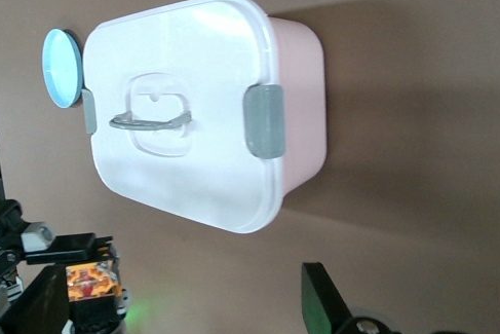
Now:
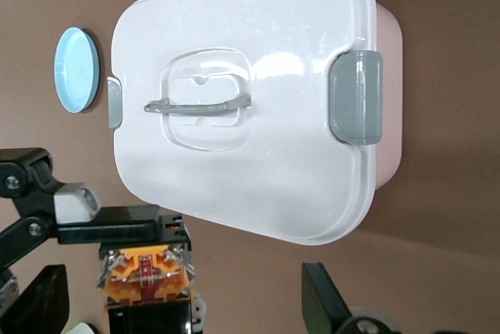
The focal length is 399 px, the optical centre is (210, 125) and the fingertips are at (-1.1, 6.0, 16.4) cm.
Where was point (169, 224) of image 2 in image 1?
[101, 246]
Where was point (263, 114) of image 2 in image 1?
[201, 129]
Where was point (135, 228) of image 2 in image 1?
[74, 253]
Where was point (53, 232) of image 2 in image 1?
[23, 257]
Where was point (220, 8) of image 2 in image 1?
[164, 39]
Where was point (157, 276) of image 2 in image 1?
[91, 281]
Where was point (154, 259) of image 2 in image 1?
[89, 271]
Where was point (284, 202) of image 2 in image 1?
[220, 201]
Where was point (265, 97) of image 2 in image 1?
[201, 116]
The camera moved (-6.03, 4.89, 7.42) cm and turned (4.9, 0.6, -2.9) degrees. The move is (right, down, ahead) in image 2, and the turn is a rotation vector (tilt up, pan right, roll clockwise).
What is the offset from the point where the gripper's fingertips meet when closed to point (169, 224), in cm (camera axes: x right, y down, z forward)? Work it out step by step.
In image 1: (101, 246)
Lens distortion: small
Without the rotation = (101, 246) rotated by (-4.9, -0.6, 2.9) degrees = (86, 279)
Disparity in x = 86 - 169 = -83 px
Pixels from centre = 86 - 210 = -124 px
Depth = (focal length × move right - pixels from centre × move ahead) / disparity = (399 × (-6.03) - (-124) × 7.42) / (-83) = (-2405.97 - (-920.08)) / (-83) = -1485.89 / (-83) = 17.9 cm
Right of the camera = (x - centre x) × depth / focal length = (169 - 210) × 17.9 / 399 = -1.8 cm
Down from the camera = (y - centre y) × depth / focal length = (224 - 125) × 17.9 / 399 = 4.4 cm
From the fingertips = (right, down, depth) - fingertips = (-1.8, 4.4, 17.9) - (-1.1, 6.0, 16.4) = (-0.7, -1.6, 1.5) cm
Between the fingers? no
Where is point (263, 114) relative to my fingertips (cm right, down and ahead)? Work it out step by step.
In image 1: (201, 129)
Lens distortion: small
Without the rotation = (201, 129) rotated by (-4.9, -0.6, 2.9) degrees = (196, 163)
Disparity in x = 196 - 263 = -67 px
Pixels from centre = 196 - 210 = -14 px
Depth = (focal length × move right - pixels from centre × move ahead) / disparity = (399 × (-6.03) - (-14) × 7.42) / (-67) = (-2405.97 - (-103.88)) / (-67) = -2302.09 / (-67) = 34.4 cm
Right of the camera = (x - centre x) × depth / focal length = (263 - 210) × 34.4 / 399 = 4.6 cm
Down from the camera = (y - centre y) × depth / focal length = (114 - 125) × 34.4 / 399 = -0.9 cm
From the fingertips = (right, down, depth) - fingertips = (4.6, -0.9, 34.4) - (-1.1, 6.0, 16.4) = (5.7, -6.9, 18.0) cm
Between the fingers? no
